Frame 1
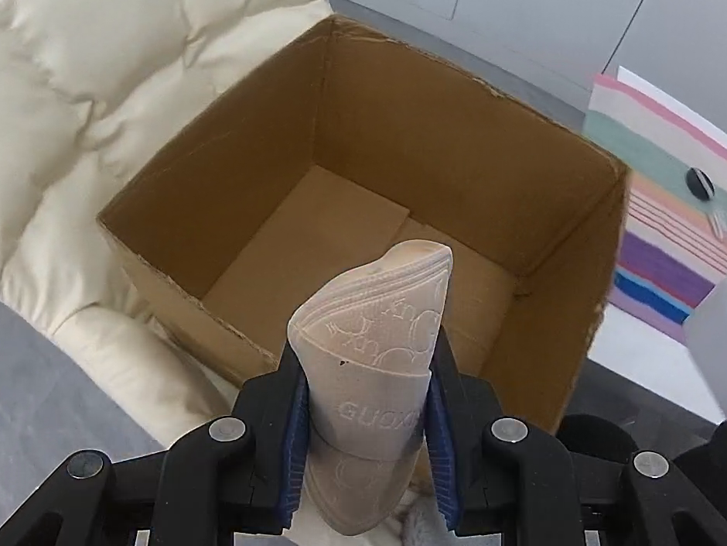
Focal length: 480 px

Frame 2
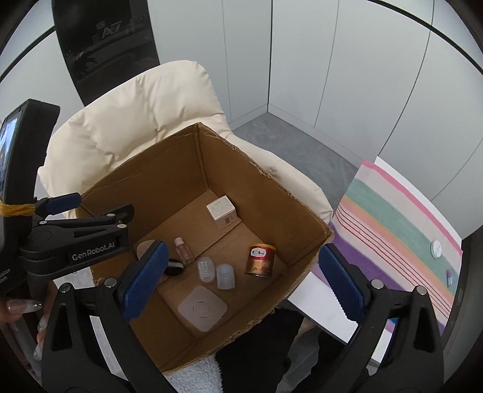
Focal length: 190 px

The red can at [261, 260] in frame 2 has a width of 53 mm.
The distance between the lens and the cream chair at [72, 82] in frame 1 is 357 mm.
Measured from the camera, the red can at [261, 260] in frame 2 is 343 mm away.
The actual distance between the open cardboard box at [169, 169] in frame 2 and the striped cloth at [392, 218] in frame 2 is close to 568 mm.
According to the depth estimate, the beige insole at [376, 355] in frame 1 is 87 mm from the camera.
